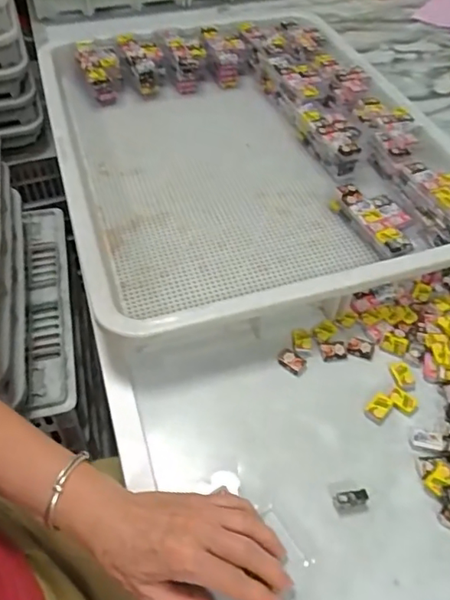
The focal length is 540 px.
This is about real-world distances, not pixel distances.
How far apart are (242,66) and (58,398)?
589 mm

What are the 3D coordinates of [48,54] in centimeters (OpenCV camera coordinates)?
(-26.0, -36.0, 78.5)

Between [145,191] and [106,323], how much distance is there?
230 millimetres

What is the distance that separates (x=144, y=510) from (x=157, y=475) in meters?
0.057

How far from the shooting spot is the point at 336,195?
0.642m

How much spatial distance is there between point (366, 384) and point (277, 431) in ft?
0.332

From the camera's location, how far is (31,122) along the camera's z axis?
3.520ft

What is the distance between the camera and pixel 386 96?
73.1 centimetres

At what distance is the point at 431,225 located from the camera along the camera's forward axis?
61.6cm

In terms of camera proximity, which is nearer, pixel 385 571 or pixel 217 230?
pixel 385 571

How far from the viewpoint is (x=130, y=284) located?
22.90 inches

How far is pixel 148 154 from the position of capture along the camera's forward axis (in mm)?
719

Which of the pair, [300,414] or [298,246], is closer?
[300,414]

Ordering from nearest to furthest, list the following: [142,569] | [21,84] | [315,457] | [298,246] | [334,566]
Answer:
[142,569], [334,566], [315,457], [298,246], [21,84]

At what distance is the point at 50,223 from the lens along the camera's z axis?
3.262 feet

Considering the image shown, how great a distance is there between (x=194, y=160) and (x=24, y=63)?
1.636 feet

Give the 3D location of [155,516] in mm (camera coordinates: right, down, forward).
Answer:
(-51, 160, 402)

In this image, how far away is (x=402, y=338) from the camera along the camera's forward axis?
0.557 meters

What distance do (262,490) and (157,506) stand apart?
9.5 centimetres

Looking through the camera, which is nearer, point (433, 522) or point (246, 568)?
point (246, 568)

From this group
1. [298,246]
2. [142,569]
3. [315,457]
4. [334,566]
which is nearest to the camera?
[142,569]

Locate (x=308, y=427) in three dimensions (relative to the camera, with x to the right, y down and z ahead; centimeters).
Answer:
(7.7, 11.6, 49.6)

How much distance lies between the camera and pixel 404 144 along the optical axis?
0.674 m
